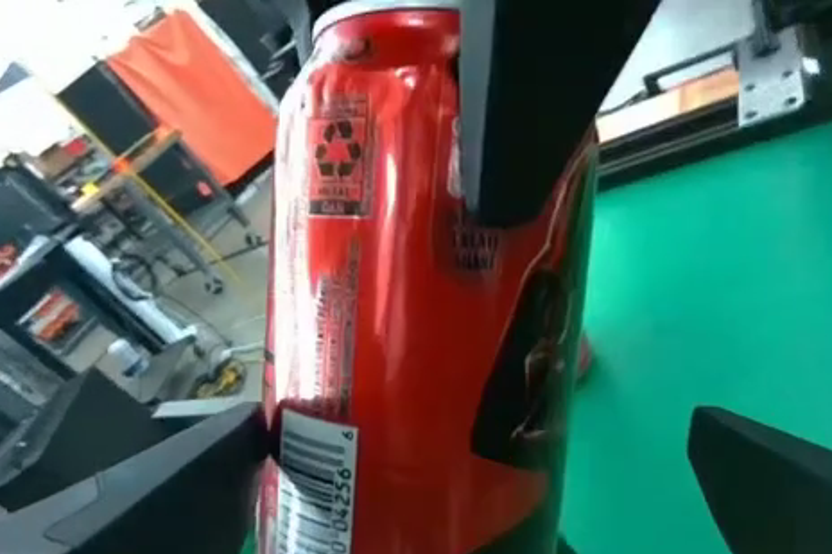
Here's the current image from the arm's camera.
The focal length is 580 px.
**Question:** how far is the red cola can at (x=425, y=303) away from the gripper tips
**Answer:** 29 millimeters

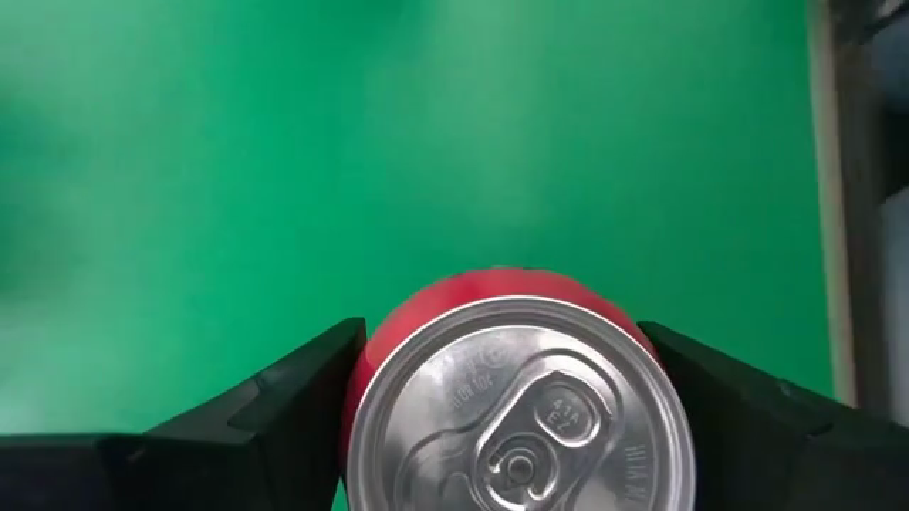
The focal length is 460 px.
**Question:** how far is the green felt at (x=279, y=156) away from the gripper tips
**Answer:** 164 millimeters

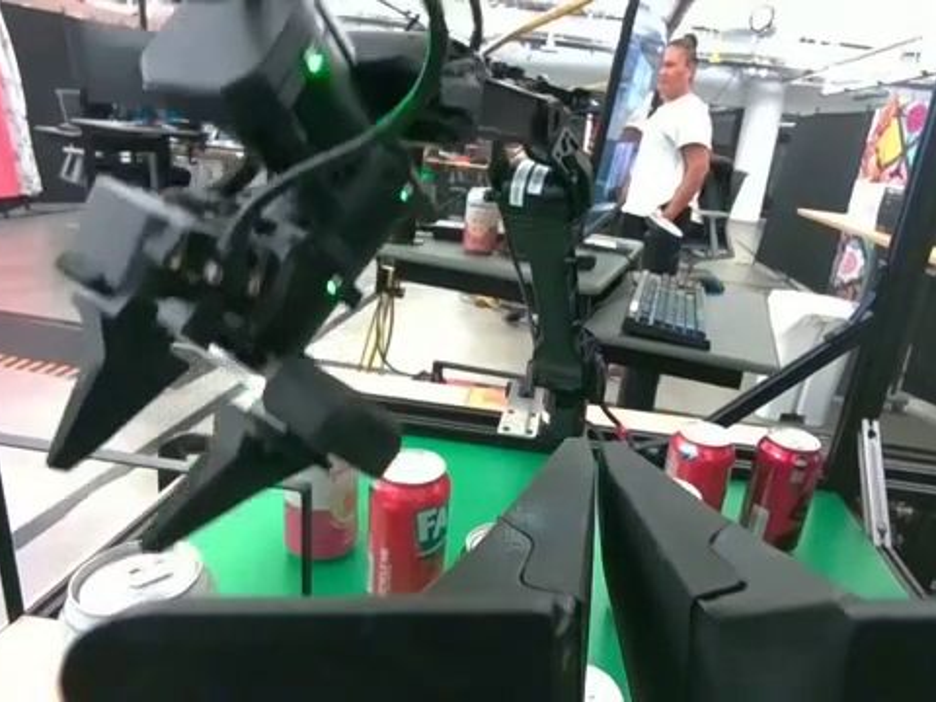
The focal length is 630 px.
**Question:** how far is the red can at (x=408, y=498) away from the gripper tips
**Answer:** 403 millimeters

